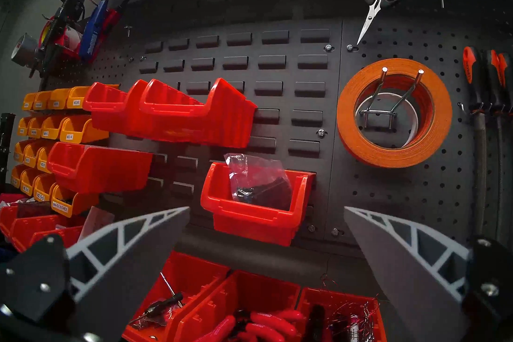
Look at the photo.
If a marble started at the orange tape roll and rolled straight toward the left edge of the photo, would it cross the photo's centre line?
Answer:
Yes
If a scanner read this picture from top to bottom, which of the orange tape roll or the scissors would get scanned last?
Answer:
The orange tape roll
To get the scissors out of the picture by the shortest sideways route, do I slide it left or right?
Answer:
Right
